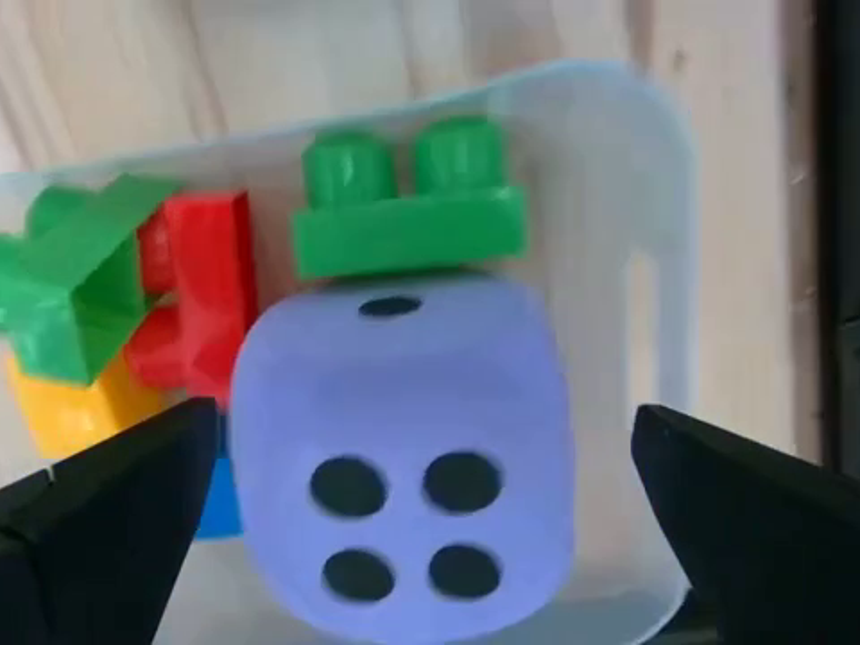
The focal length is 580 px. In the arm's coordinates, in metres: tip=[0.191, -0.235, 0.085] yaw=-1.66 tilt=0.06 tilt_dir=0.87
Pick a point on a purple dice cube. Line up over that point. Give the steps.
Purple dice cube: pixel (407, 455)
Where the gripper would land: (428, 397)
Gap right in the image ≈ -0.004 m
Gap up in the image ≈ -0.012 m
Image right, in the arm's axes = (cos(yaw), sin(yaw)) = (cos(-1.66), sin(-1.66)) = (-0.089, -0.996)
Image up, in the arm's axes = (-sin(yaw), cos(yaw)) = (0.996, -0.089)
Move = gap right × image right + gap up × image up = -0.004 × (-0.089, -0.996) + (-0.012) × (0.996, -0.089) = (-0.012, 0.005) m
New position = tip + move = (0.191, -0.235) + (-0.012, 0.005) = (0.179, -0.230) m
Length of the move = √((-0.012)² + 0.005²) = 0.013 m
Already lined up (within 0.02 m)? 0.013 < 0.02, so yes
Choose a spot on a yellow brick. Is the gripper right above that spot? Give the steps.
Yellow brick: pixel (70, 404)
Where the gripper would land: (428, 397)
Gap right in the image ≈ -0.104 m
Gap up in the image ≈ -0.024 m
Image right, in the arm's axes = (cos(yaw), sin(yaw)) = (cos(-1.66), sin(-1.66)) = (-0.089, -0.996)
Image up, in the arm's axes = (-sin(yaw), cos(yaw)) = (0.996, -0.089)
Move = gap right × image right + gap up × image up = -0.104 × (-0.089, -0.996) + (-0.024) × (0.996, -0.089) = (-0.015, 0.106) m
New position = tip + move = (0.191, -0.235) + (-0.015, 0.106) = (0.176, -0.129) m
Length of the move = √((-0.015)² + 0.106²) = 0.107 m
Lined up (within 0.02 m)? 0.107 ≥ 0.02, so no
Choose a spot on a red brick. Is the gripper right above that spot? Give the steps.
Red brick: pixel (203, 289)
Where the gripper would land: (428, 397)
Gap right in the image ≈ -0.061 m
Gap up in the image ≈ 0.010 m
Image right, in the arm's axes = (cos(yaw), sin(yaw)) = (cos(-1.66), sin(-1.66)) = (-0.089, -0.996)
Image up, in the arm's axes = (-sin(yaw), cos(yaw)) = (0.996, -0.089)
Move = gap right × image right + gap up × image up = -0.061 × (-0.089, -0.996) + 0.010 × (0.996, -0.089) = (0.015, 0.060) m
New position = tip + move = (0.191, -0.235) + (0.015, 0.060) = (0.206, -0.175) m
Length of the move = √(0.015² + 0.060²) = 0.062 m
Lined up (within 0.02 m)? 0.062 ≥ 0.02, so no
